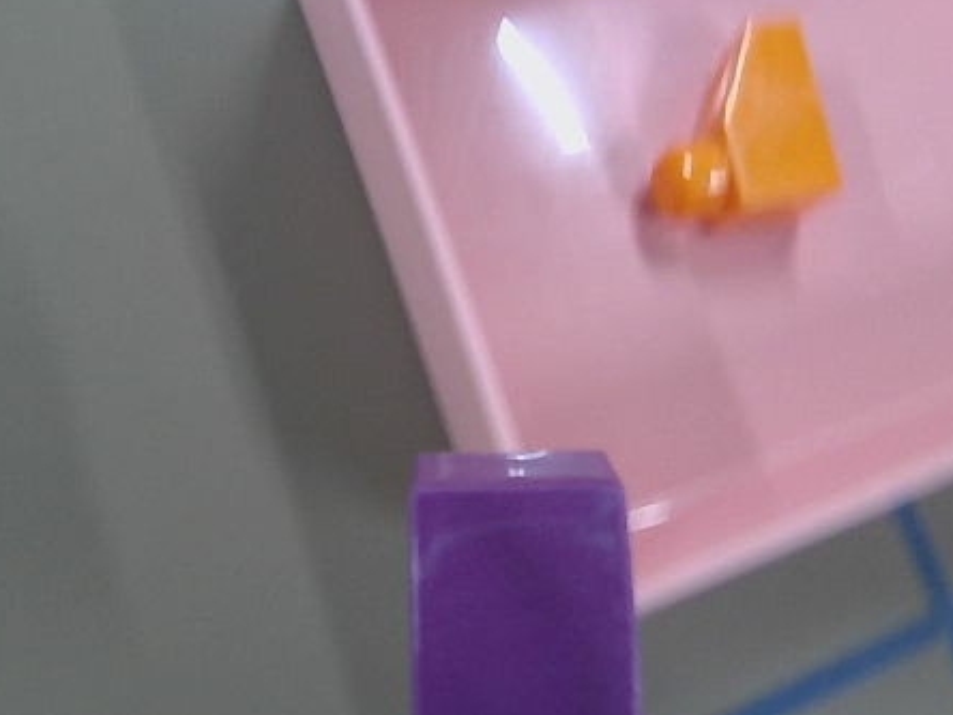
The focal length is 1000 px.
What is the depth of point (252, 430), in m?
0.327
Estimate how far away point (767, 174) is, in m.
0.339
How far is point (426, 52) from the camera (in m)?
0.362
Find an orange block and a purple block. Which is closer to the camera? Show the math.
Orange block: at (760, 157), depth ≈ 34.0 cm
Purple block: at (526, 655), depth ≈ 12.7 cm
Compare the depths: 12.7 < 34.0
Closer: purple block
